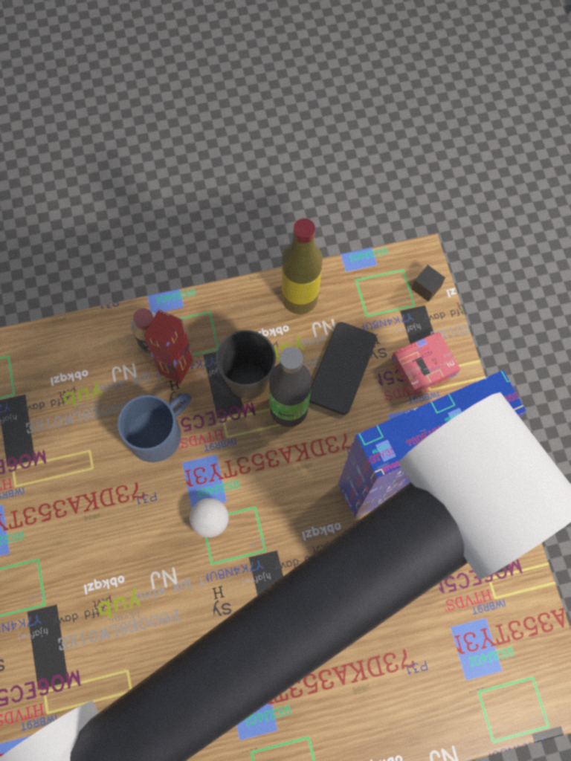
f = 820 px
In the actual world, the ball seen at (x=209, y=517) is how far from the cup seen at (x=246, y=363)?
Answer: approximately 26.2 centimetres
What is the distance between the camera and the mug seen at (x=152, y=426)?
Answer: approximately 125.8 centimetres
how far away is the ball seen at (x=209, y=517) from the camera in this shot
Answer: approximately 116.3 centimetres
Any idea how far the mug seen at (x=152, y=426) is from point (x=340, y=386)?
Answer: approximately 29.9 centimetres
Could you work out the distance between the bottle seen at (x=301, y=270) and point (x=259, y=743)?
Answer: approximately 66.5 centimetres
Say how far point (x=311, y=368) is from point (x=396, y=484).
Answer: approximately 29.1 centimetres
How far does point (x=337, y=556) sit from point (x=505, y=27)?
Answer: approximately 228.9 centimetres
